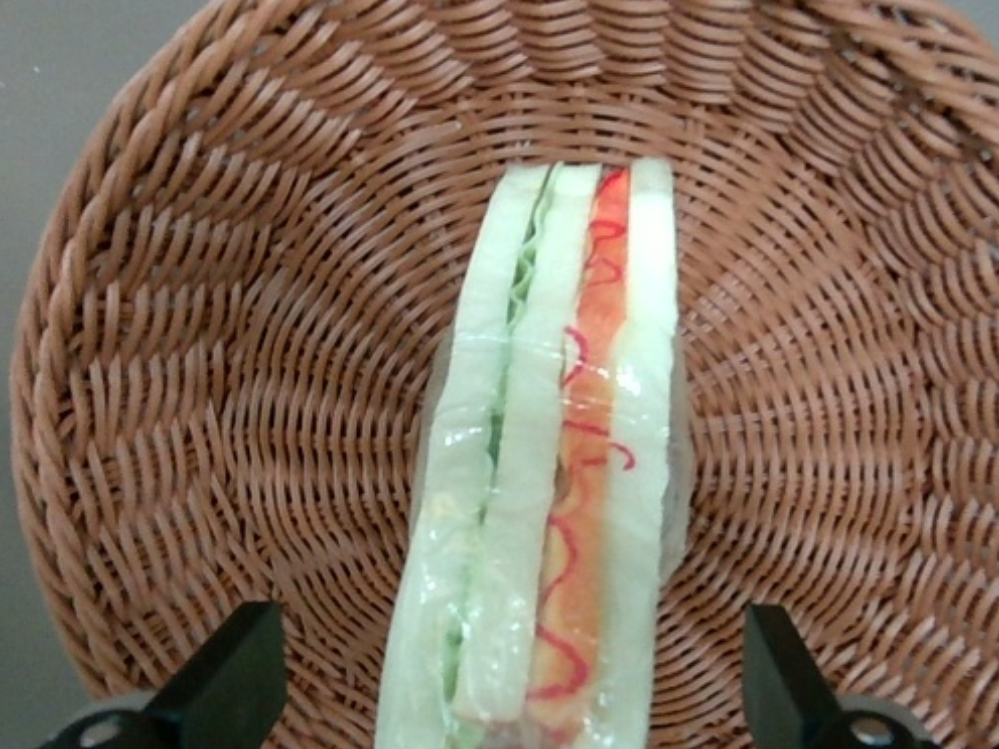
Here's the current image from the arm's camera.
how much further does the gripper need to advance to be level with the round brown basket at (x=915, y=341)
Around 3.0 in forward.
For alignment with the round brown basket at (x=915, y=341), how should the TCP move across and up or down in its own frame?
The gripper should go 4.5 in right and 1.9 in up.
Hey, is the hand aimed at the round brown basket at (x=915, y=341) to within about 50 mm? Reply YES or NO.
NO.
